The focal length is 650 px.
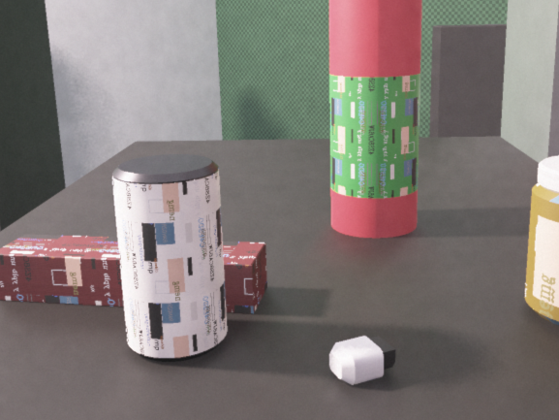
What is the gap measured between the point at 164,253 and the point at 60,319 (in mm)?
138

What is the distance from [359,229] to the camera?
63.5 cm

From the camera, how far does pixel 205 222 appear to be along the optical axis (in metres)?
0.402

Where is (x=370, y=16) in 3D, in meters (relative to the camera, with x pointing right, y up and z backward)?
(0.082, 0.173, -0.575)

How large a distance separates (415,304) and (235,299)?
0.134m

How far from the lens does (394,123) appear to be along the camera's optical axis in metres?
0.603

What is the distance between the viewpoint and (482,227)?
654 mm

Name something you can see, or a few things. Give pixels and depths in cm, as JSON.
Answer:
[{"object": "plug", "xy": [361, 359], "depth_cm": 38.1}, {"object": "bottle", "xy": [375, 82], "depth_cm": 59.1}, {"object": "can", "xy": [170, 255], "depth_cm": 39.6}]

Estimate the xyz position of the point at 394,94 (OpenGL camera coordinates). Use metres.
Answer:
(0.107, 0.107, -0.595)

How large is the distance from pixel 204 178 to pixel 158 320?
92mm

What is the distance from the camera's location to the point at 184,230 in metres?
0.394

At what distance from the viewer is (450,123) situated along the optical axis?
212.3 centimetres

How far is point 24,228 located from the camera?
0.697 meters

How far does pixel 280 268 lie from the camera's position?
566mm

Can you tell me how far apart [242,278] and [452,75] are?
5.825 ft
